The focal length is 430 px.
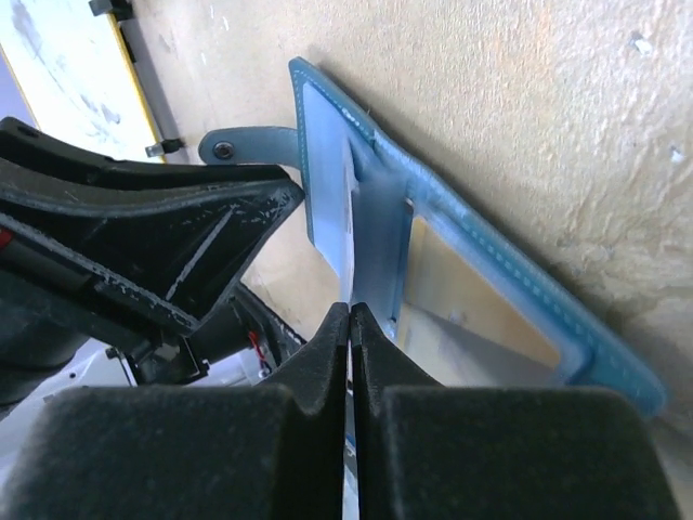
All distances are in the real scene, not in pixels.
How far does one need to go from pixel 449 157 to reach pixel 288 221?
16.6 centimetres

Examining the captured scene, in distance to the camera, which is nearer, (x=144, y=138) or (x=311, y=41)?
(x=311, y=41)

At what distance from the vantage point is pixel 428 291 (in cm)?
15.9

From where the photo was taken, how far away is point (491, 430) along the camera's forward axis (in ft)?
0.105

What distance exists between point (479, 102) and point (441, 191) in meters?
0.026

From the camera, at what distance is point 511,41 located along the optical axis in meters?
0.092

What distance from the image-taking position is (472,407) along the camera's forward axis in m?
0.033

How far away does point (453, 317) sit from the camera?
0.152 m

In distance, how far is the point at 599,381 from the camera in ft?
0.322

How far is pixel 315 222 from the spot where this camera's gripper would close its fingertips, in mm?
70

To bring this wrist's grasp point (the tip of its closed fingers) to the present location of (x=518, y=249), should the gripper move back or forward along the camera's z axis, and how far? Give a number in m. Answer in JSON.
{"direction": "back", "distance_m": 0.040}

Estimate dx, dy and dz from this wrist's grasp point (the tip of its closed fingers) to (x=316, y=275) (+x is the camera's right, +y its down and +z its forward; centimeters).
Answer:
(-2.2, -1.0, 11.7)

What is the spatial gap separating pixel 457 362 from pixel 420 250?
46 millimetres

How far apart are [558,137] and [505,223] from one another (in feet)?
0.094

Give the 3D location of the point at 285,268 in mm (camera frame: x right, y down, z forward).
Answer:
(-52, 2, 325)

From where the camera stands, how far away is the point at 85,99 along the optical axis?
505mm

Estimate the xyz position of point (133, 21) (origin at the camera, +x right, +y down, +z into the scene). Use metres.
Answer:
(-0.238, -0.265, 0.455)

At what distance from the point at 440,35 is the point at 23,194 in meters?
0.138

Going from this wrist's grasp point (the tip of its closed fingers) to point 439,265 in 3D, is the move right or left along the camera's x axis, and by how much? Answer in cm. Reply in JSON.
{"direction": "right", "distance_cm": 3.0}

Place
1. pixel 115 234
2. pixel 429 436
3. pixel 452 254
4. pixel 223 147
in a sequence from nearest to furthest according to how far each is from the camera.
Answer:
pixel 429 436
pixel 452 254
pixel 115 234
pixel 223 147

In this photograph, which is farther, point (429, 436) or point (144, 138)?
point (144, 138)

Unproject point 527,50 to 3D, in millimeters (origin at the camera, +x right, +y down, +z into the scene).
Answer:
(37, -46, 89)

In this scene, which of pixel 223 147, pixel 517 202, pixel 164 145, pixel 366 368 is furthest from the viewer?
pixel 164 145

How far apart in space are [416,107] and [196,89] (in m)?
0.281

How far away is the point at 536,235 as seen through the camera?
0.107 metres

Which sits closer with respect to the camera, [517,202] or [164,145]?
[517,202]

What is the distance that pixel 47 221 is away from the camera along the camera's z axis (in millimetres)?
145
